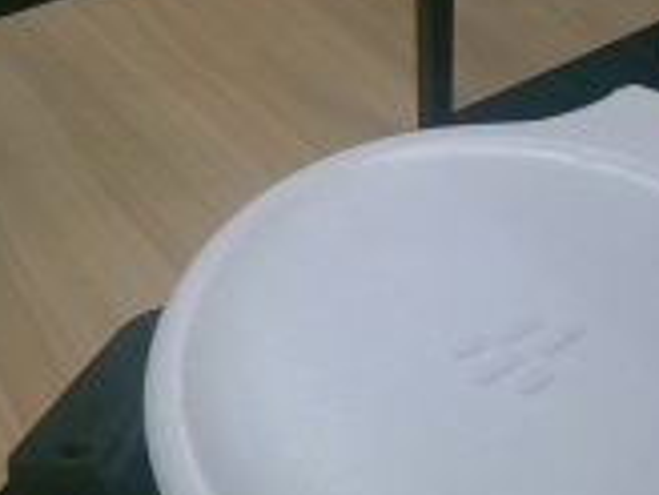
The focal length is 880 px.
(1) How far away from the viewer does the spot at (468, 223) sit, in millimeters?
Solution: 93 mm
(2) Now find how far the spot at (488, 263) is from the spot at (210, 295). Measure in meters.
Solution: 0.028 m
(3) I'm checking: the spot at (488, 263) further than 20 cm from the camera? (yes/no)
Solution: No
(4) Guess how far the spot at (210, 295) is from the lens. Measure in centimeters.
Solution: 8.8 cm
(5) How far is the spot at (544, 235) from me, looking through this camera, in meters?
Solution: 0.091 m
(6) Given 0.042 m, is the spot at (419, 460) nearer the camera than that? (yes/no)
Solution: No
